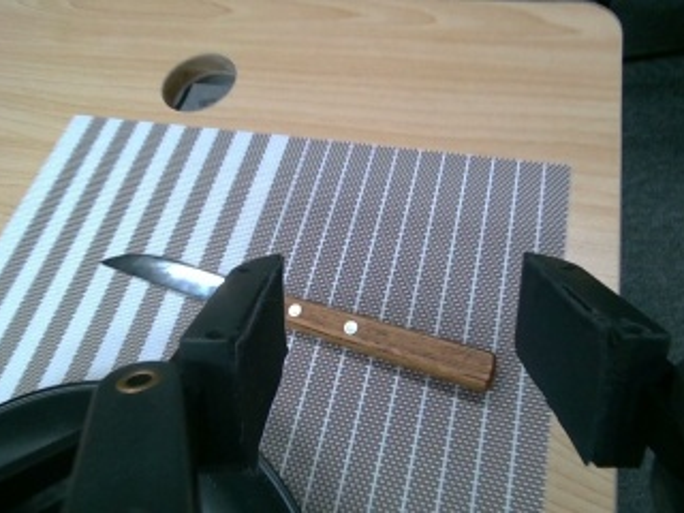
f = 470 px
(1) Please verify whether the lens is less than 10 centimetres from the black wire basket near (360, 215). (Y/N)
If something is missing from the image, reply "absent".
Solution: absent
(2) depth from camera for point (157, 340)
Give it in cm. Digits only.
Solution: 22.7
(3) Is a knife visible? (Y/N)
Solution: Y
